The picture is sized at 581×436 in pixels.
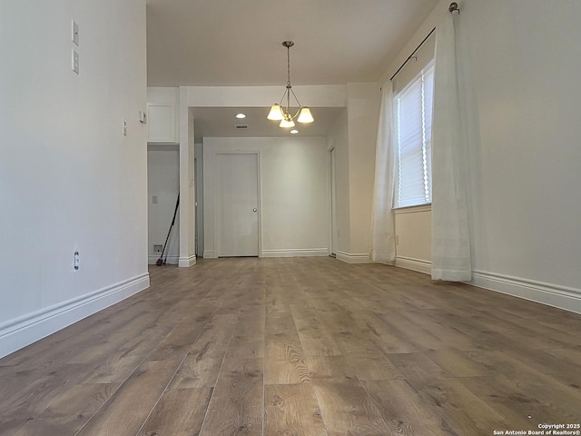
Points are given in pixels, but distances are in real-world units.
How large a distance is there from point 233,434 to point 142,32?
11.1 ft

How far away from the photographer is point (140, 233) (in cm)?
309

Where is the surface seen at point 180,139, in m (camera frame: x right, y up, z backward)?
(-1.55, 1.10, -5.32)

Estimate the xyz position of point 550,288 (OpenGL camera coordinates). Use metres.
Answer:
(1.47, -0.40, -2.14)

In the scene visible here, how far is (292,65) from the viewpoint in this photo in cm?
471

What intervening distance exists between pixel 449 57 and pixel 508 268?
5.70 ft

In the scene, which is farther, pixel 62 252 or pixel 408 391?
pixel 62 252

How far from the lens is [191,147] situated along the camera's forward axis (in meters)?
5.53

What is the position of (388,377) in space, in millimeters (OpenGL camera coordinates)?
(298, -486, -1157)

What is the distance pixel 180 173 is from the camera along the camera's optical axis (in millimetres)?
5254

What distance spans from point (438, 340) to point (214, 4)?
3.27 metres

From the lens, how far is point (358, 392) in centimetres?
105

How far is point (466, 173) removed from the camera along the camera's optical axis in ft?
9.92

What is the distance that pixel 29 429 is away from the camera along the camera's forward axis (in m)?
0.87

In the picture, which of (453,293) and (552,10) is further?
(453,293)

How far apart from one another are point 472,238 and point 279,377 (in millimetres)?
2341

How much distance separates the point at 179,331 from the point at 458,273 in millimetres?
2183

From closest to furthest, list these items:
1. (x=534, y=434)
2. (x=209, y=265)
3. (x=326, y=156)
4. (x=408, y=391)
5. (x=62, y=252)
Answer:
(x=534, y=434) → (x=408, y=391) → (x=62, y=252) → (x=209, y=265) → (x=326, y=156)

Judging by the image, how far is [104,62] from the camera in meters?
2.46

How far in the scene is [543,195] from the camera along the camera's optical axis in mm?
2201

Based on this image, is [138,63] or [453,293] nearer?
[453,293]

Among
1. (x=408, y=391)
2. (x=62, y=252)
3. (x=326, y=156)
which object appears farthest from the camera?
(x=326, y=156)

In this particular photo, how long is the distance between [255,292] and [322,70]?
3247 mm
